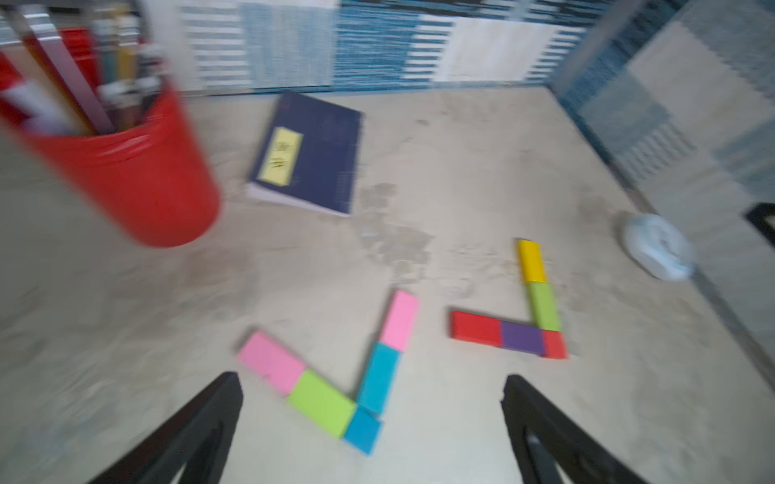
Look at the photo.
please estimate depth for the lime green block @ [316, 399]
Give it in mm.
253 millimeters

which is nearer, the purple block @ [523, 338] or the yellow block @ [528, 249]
The purple block

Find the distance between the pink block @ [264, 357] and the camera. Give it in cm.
25.9 centimeters

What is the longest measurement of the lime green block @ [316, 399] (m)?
0.059 meters

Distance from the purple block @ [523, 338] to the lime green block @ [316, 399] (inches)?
10.0 inches

